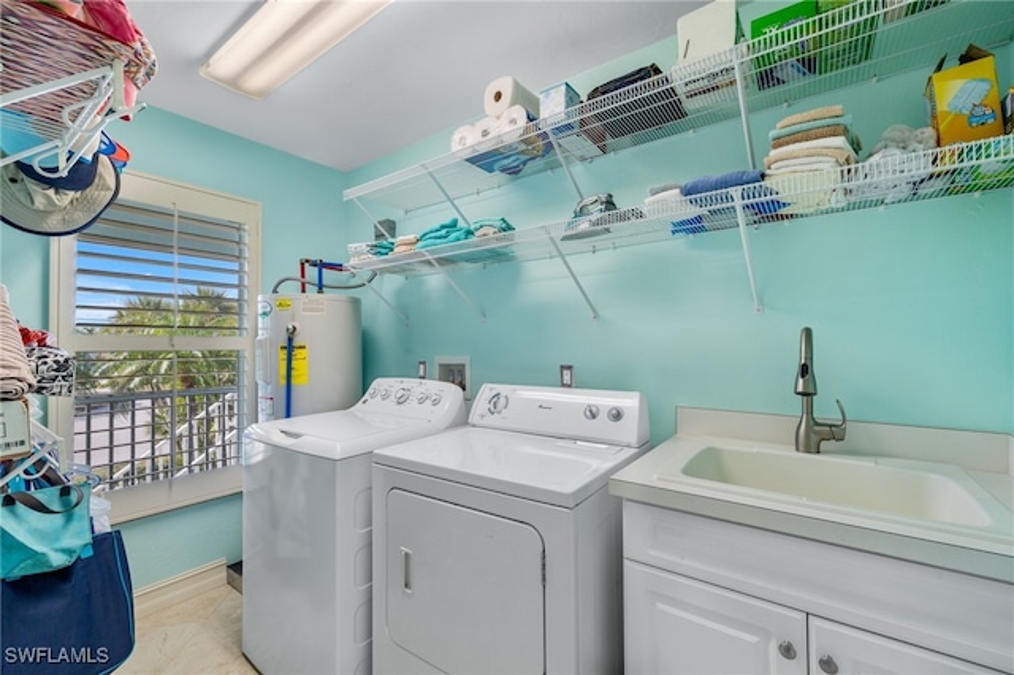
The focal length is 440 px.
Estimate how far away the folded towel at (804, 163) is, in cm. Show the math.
Endpoints: (766, 167), (839, 162)
Physical size ~ 20.7 cm
Size in pixels = sqrt((839 - 766)**2 + (167 - 162)**2) = 73 px
Distance from the camera = focal length * physical size / size in pixels = 440 * 20.7 / 73 = 124.8 cm
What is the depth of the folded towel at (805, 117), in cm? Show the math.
Endpoints: (776, 123), (843, 109)
Physical size ~ 19.6 cm
Size in pixels = sqrt((843 - 776)**2 + (123 - 109)**2) = 68 px
Distance from the camera = focal length * physical size / size in pixels = 440 * 19.6 / 68 = 126.8 cm
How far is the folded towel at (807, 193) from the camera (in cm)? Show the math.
Endpoints: (764, 183), (841, 175)
Physical size ~ 22.0 cm
Size in pixels = sqrt((841 - 764)**2 + (183 - 175)**2) = 77 px
Distance from the camera = focal length * physical size / size in pixels = 440 * 22.0 / 77 = 125.7 cm
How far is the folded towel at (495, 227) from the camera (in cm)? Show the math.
Endpoints: (472, 230), (511, 224)
Physical size ~ 17.0 cm
Size in pixels = sqrt((511 - 472)**2 + (230 - 224)**2) = 39 px
Distance from the camera = focal length * physical size / size in pixels = 440 * 17.0 / 39 = 191.8 cm
